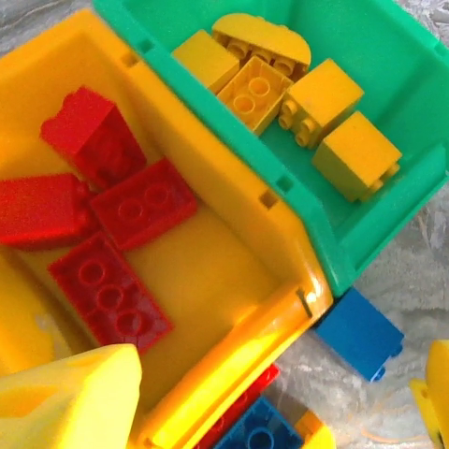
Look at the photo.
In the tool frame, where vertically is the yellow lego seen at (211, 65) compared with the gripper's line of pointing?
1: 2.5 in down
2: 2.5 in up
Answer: 2
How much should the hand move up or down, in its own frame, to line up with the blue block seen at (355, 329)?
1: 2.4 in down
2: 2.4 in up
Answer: 1
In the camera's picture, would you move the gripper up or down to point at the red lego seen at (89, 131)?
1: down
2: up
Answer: 2
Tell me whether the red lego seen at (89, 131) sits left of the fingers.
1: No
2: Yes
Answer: 2
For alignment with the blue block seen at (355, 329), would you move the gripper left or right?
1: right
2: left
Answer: 1
